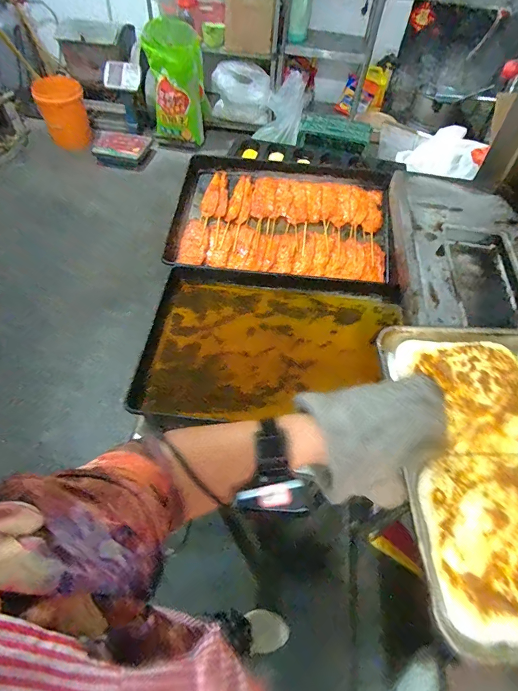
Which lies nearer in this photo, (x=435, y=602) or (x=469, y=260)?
(x=435, y=602)

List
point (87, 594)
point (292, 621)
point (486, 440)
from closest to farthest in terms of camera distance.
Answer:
1. point (87, 594)
2. point (486, 440)
3. point (292, 621)

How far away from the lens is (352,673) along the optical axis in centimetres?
102.3

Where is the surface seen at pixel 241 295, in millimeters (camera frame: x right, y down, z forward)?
(-44, -123, 917)

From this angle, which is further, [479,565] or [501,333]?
[501,333]

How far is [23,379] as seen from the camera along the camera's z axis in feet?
5.235

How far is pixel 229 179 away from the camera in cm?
111.1

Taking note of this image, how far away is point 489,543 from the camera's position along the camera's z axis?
410mm

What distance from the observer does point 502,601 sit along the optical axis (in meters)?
0.388

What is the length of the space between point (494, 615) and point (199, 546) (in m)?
1.026

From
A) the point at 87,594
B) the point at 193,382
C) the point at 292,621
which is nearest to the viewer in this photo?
the point at 87,594

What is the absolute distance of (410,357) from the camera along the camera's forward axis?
1.866 ft

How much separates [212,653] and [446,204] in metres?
0.913

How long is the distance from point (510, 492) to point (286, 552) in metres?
0.945

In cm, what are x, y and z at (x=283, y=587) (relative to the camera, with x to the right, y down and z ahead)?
(7.8, 77.2, 118.1)

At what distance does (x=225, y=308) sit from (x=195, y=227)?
0.290 m

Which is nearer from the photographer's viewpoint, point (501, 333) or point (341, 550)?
point (501, 333)

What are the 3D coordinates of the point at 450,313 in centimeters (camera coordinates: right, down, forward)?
(33.3, -5.6, 64.5)

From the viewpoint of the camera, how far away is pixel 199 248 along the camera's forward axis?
0.987 m

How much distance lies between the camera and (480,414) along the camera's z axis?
51.6 centimetres

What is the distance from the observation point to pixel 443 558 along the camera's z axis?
408 millimetres

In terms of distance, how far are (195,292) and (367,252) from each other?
1.560ft

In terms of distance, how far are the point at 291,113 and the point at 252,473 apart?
2.608 meters
